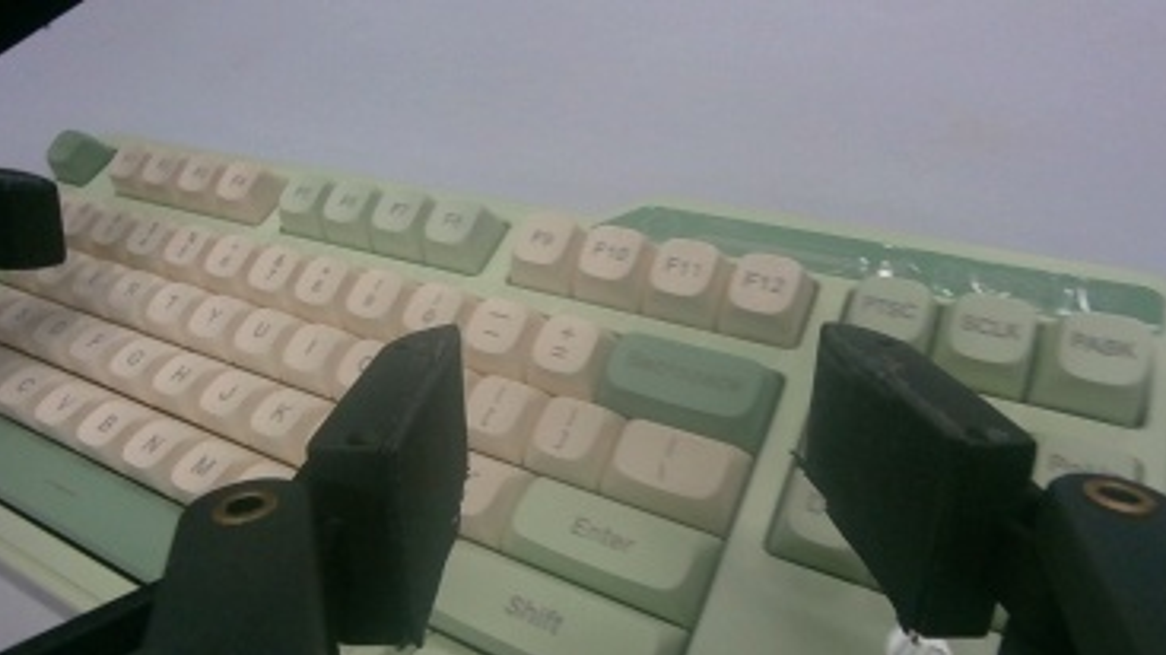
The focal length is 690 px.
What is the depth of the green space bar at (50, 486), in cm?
15.7
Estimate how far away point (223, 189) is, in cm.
21.9
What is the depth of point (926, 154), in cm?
22.3
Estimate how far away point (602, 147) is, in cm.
25.8
